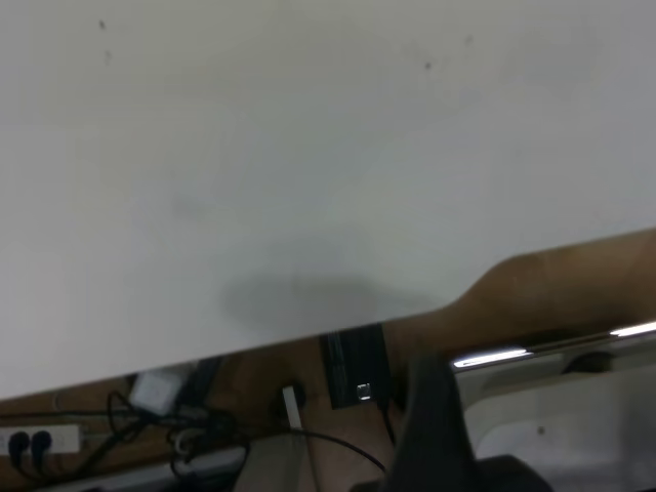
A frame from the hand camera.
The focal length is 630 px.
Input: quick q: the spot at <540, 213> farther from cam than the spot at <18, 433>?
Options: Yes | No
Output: No
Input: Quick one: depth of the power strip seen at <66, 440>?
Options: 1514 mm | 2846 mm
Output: 1514 mm
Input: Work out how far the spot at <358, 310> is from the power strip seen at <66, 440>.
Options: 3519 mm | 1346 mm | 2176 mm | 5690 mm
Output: 1346 mm
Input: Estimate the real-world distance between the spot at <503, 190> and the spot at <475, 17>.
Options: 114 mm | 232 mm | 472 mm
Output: 114 mm
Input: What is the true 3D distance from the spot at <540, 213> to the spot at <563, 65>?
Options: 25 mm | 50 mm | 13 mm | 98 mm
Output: 98 mm
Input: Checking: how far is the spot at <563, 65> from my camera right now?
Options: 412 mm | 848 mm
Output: 412 mm
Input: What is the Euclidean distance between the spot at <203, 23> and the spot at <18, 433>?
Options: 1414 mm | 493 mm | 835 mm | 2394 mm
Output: 1414 mm
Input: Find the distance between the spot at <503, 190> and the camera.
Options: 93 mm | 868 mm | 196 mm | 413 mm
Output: 413 mm
